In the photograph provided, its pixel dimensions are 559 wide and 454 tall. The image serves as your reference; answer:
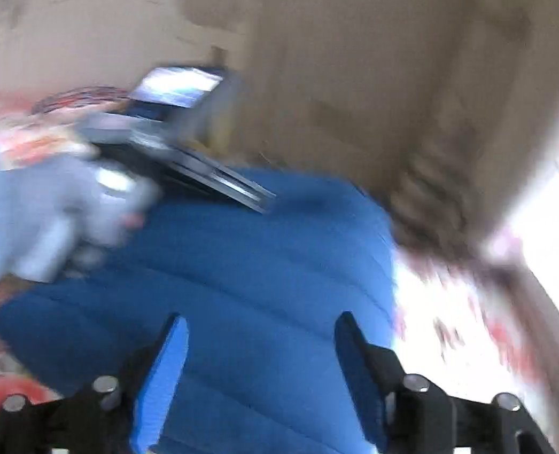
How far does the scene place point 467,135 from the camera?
2.373 feet

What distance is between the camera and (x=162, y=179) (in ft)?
0.70

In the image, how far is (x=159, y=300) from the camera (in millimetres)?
165

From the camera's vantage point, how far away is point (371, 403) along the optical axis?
83 millimetres

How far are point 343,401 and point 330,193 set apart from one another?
22.2 centimetres

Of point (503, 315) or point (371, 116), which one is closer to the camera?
point (503, 315)

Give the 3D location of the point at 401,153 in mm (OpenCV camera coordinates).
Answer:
(427, -260, 1086)

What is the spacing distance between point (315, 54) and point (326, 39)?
6.7cm

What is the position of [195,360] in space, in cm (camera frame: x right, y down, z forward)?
(-3.8, 6.2, 14.1)

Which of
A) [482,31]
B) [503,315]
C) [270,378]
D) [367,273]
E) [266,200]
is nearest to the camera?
[270,378]

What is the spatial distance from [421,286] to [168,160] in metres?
0.35

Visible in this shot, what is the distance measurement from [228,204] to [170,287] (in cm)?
9.0

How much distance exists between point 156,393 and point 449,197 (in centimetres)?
85.3

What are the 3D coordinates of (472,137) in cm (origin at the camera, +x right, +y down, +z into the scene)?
(49.2, -23.1, 71.6)

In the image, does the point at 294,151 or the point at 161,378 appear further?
the point at 294,151

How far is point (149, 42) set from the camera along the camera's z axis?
1.03m

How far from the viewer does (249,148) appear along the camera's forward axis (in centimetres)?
117.5

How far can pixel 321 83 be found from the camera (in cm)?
103.7

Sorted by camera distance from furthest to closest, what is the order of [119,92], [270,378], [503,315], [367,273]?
[119,92]
[503,315]
[367,273]
[270,378]

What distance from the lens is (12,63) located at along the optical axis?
112.9 cm

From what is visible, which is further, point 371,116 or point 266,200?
point 371,116

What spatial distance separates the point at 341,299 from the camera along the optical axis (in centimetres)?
18.8

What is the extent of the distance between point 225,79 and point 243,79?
932mm
